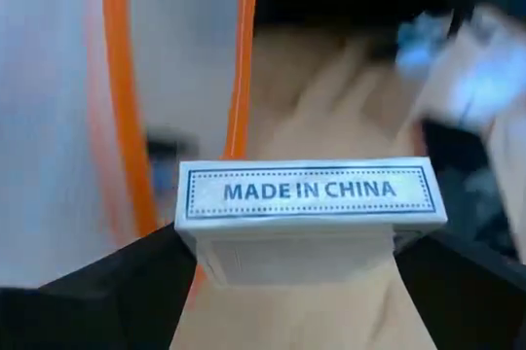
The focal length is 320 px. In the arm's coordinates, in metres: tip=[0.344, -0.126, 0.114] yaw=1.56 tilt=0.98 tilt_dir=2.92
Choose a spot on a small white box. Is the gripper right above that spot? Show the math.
Small white box: at (307, 219)
Spot straight below the gripper: (290, 233)
Offset right in the picture: about -0.009 m, ignoring height (the point only appears right of the landing spot because of the viewpoint)
Offset up in the picture: about -0.012 m, ignoring height (the point only appears above the landing spot because of the viewpoint)
Picture right, in the arm's axes = (cos(yaw), sin(yaw)) = (cos(1.56), sin(1.56)) = (0.011, 1.000)
Picture up, in the arm's axes = (-sin(yaw), cos(yaw)) = (-1.000, 0.011)
Move = offset right * picture right + offset up * picture up = -0.009 * (0.011, 1.000) + (-0.012) * (-1.000, 0.011) = (0.012, -0.009) m
Goal = tip + move = (0.344, -0.126) + (0.012, -0.009) = (0.356, -0.135) m
Distance to move = sqrt(0.012^2 + (-0.009)^2) = 0.015 m
Lined up (within 0.02 m)? 0.015 < 0.02, so yes
